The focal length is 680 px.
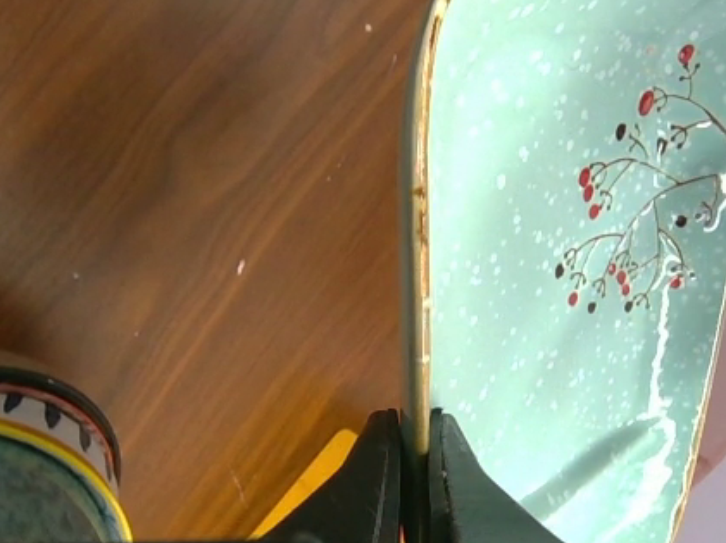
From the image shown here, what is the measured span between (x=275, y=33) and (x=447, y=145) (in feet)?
0.803

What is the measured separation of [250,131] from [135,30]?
0.242ft

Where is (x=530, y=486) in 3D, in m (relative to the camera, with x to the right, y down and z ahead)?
(0.048, 0.062, 0.187)

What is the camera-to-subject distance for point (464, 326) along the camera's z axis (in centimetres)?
15.5

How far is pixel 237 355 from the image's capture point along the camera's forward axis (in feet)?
1.368

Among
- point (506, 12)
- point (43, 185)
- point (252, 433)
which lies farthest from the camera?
point (252, 433)

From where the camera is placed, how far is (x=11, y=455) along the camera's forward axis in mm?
235

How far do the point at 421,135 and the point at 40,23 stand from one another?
0.786 ft

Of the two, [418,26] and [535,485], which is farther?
[418,26]

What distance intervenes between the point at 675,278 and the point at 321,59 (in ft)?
0.803

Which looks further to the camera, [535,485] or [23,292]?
[23,292]

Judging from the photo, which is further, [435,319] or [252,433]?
[252,433]

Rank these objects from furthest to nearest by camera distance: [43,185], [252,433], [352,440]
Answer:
[352,440] → [252,433] → [43,185]

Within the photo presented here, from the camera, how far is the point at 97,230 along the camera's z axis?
0.340 meters

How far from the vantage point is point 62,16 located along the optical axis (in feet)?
0.986

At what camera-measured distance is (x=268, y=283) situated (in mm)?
412

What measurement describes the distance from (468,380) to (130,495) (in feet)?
1.034

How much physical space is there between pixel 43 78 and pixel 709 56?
0.260 meters

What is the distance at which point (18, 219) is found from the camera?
1.040 feet

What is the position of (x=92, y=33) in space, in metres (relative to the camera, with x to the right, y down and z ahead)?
(-0.114, -0.100, 0.309)

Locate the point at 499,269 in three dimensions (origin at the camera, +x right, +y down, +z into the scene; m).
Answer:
(0.032, 0.000, 0.158)

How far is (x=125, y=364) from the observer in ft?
1.226

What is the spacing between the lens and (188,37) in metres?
0.334
